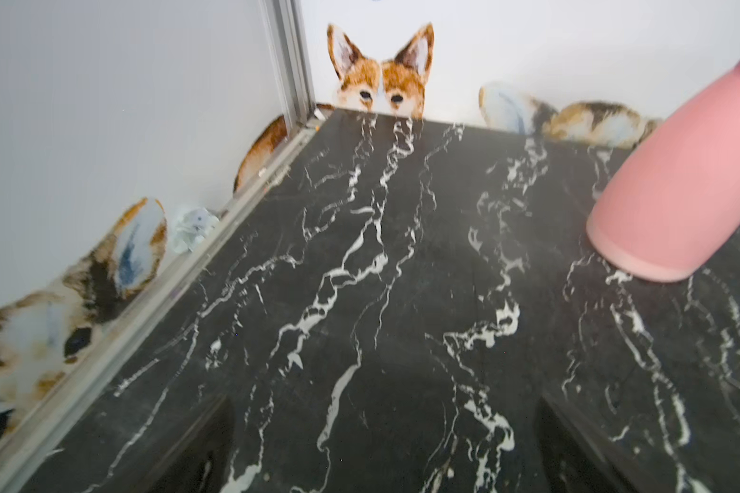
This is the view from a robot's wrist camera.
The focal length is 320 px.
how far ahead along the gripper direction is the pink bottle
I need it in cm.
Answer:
13.1
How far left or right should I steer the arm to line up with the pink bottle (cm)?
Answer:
19.3 to the right
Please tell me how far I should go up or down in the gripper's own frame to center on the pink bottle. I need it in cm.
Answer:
1.7 up
